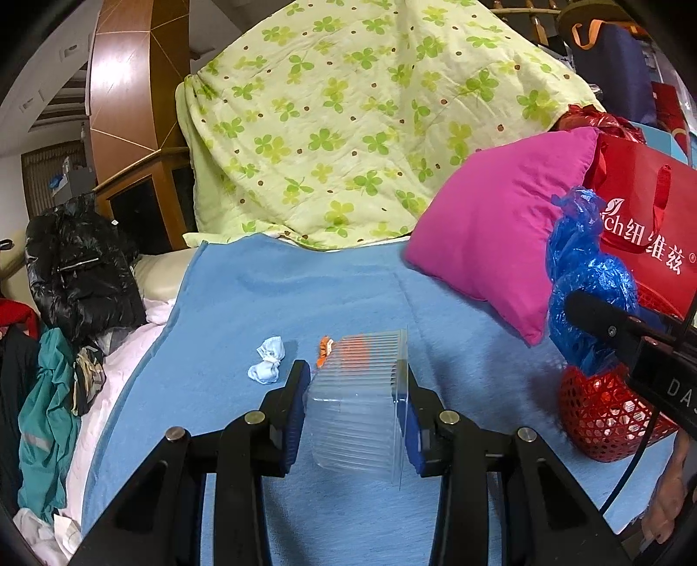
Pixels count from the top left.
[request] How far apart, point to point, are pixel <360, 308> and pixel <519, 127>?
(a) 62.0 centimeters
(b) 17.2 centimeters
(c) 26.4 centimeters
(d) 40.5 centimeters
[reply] a
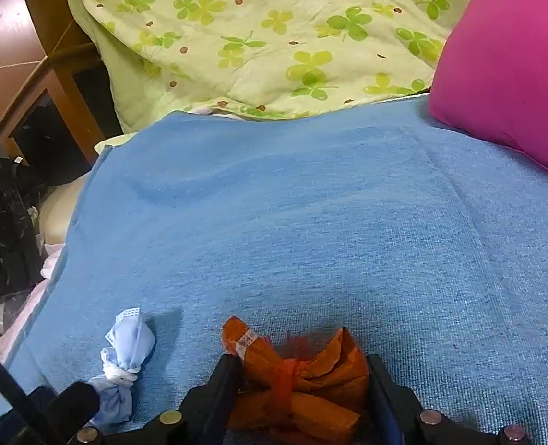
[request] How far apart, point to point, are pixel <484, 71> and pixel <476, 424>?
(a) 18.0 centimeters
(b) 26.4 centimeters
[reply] b
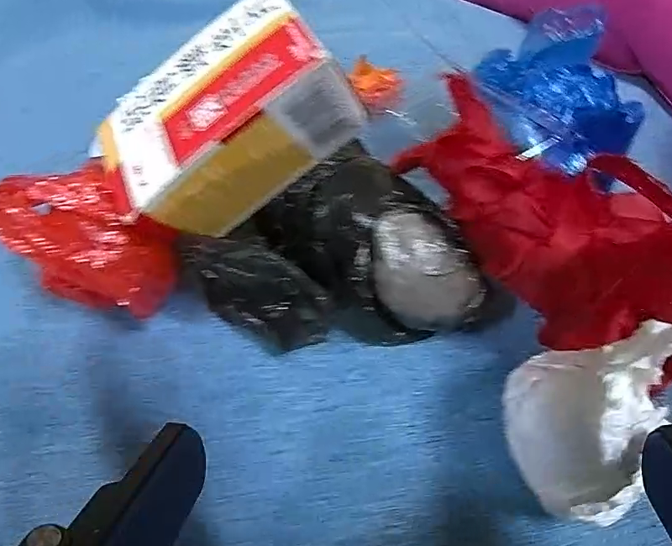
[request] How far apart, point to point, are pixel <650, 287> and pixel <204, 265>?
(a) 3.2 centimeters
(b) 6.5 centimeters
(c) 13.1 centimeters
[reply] c
